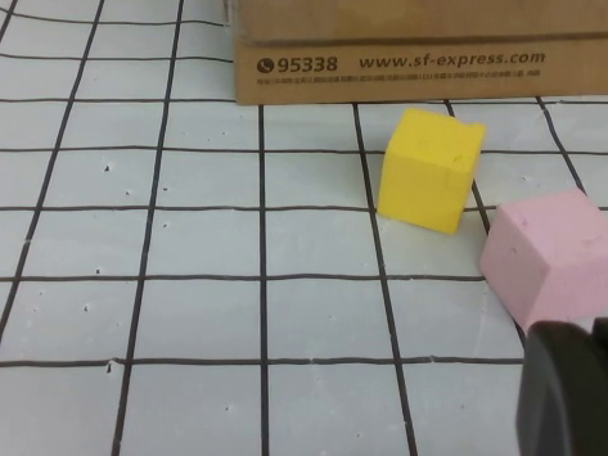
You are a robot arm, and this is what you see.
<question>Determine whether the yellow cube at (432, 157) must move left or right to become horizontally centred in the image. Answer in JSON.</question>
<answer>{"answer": "left"}</answer>
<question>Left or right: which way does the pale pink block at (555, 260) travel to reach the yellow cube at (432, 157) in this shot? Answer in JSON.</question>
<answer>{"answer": "left"}</answer>
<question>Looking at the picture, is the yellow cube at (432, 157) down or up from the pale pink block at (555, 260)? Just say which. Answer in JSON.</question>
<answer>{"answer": "up"}</answer>
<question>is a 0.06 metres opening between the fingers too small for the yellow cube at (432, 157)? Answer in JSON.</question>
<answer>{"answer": false}</answer>
